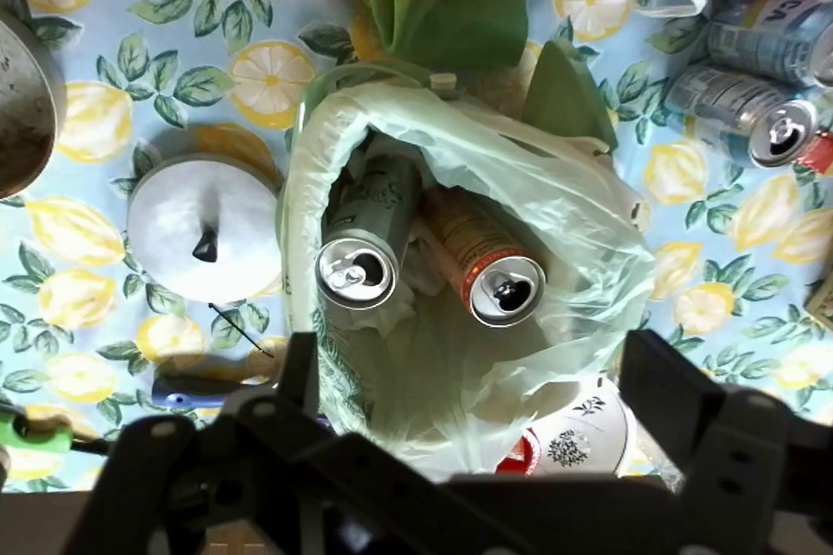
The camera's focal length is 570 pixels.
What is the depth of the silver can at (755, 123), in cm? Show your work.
Physical size ≈ 12.1 cm
Opposite edges: (674, 83), (806, 149)
Size in pixels = √((806 − 674)² + (149 − 83)²) = 148 px
Distance from the camera = focal length × physical size ÷ size in pixels = 570 × 12.1 ÷ 148 = 46.6 cm
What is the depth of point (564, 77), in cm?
38.9
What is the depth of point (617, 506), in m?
0.090
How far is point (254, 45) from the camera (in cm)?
47.6
